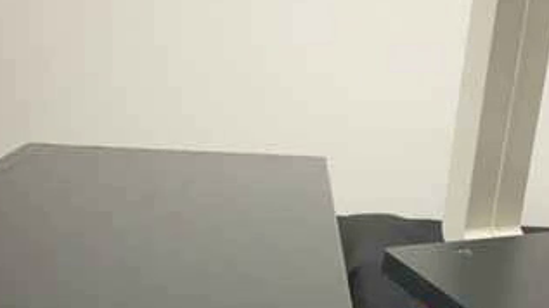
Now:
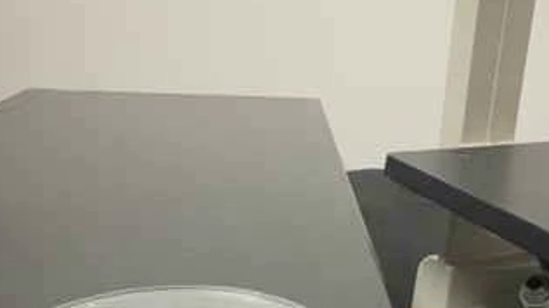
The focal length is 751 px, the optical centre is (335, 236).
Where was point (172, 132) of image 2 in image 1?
[166, 201]
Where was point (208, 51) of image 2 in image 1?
[214, 94]
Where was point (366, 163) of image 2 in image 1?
[371, 209]
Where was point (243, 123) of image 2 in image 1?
[241, 189]
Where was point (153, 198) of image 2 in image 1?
[137, 292]
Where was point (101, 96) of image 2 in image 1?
[99, 152]
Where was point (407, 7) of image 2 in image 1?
[417, 55]
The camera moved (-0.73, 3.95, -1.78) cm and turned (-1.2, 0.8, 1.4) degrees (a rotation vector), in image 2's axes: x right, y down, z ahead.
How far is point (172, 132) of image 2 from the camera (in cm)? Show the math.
Same point in image 1: (166, 201)
Lens distortion: small
With the camera's turn undone = (166, 201) rotated by (1.2, -0.8, -1.4) degrees = (154, 189)
Parallax in y = 189 - 132 = 57 px
Pixels from centre = 189 - 236 = -47 px
Depth = (focal length * move down - pixels from centre * move ahead) / parallax = (751 * 3.95 - (-47) * (-1.78)) / 57 = (2966.45 - 83.66) / 57 = 2882.79 / 57 = 50.6 cm
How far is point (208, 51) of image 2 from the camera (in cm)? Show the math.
Same point in image 1: (214, 94)
Lens distortion: small
With the camera's turn undone = (214, 94) rotated by (1.2, -0.8, -1.4) degrees = (199, 80)
Parallax in y = 80 - 51 = 29 px
Pixels from centre = 80 - 236 = -156 px
Depth = (focal length * move down - pixels from centre * move ahead) / parallax = (751 * 3.95 - (-156) * (-1.78)) / 29 = (2966.45 - 277.68) / 29 = 2688.77 / 29 = 92.7 cm
